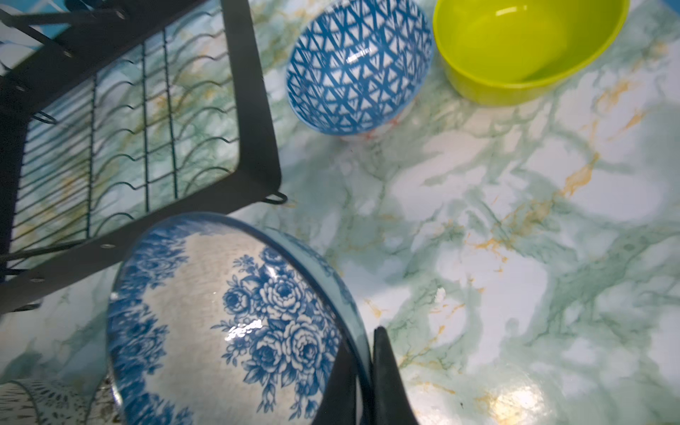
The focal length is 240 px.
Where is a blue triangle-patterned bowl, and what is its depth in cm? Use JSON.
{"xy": [360, 64], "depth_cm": 21.7}
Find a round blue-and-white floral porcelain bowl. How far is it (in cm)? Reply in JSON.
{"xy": [234, 316], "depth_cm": 12.6}
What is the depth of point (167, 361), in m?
0.12
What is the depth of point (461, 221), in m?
0.18
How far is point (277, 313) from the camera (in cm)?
12.2
